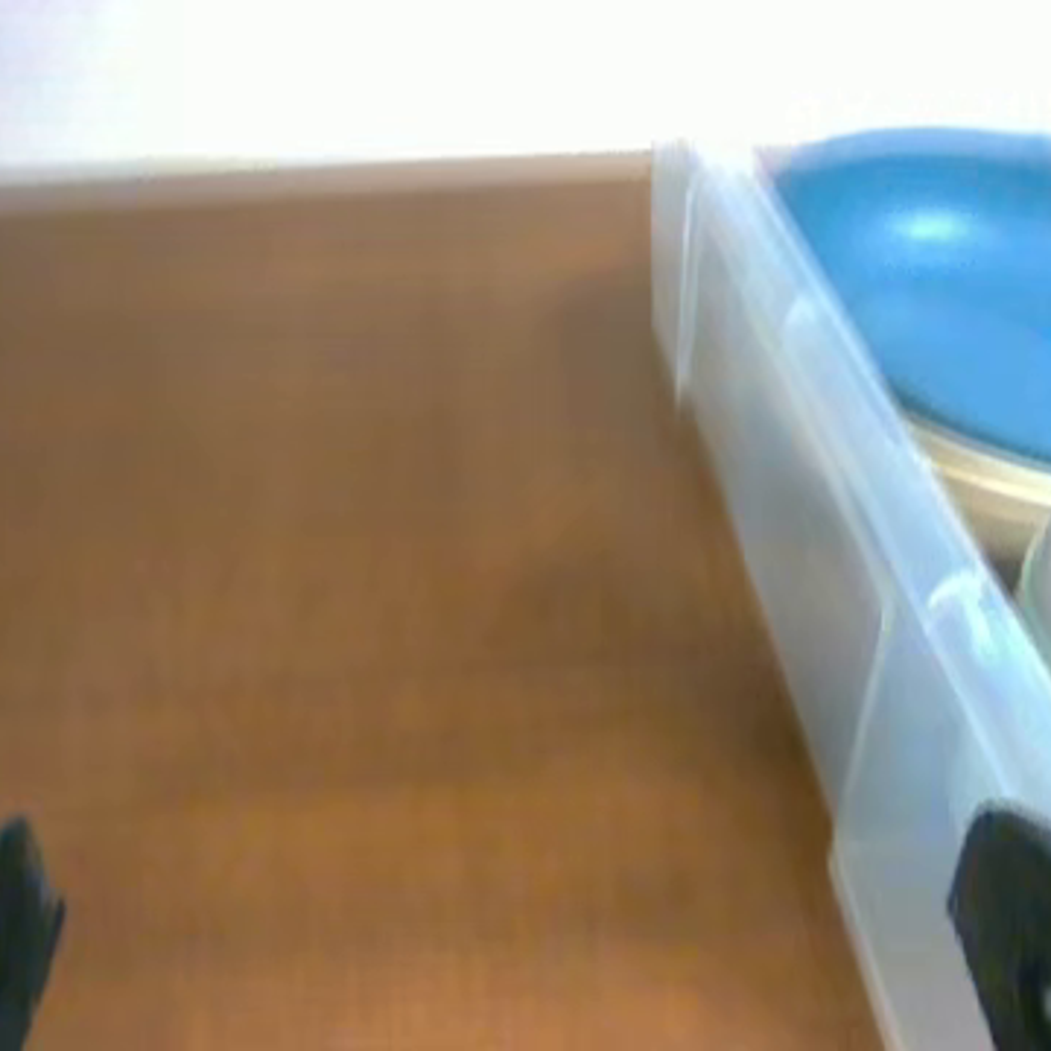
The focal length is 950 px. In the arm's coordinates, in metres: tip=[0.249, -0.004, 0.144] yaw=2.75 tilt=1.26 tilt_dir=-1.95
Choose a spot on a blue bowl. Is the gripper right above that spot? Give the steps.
Blue bowl: pixel (1032, 267)
Where the gripper would land: below the image
Offset right in the image ~ 0.211 m
Offset up in the image ~ 0.314 m
Image right, in the arm's axes = (cos(yaw), sin(yaw)) = (cos(2.75), sin(2.75)) = (-0.924, 0.382)
Image up, in the arm's axes = (-sin(yaw), cos(yaw)) = (-0.382, -0.924)
Move = offset right * image right + offset up * image up = 0.211 * (-0.924, 0.382) + 0.314 * (-0.382, -0.924) = (-0.315, -0.210) m
Goal = tip + move = (0.249, -0.004) + (-0.315, -0.210) = (-0.066, -0.214) m
Length of the move = sqrt((-0.315)**2 + (-0.210)**2) = 0.379 m
Lined up (within 0.02 m)? 0.379 >= 0.02, so no
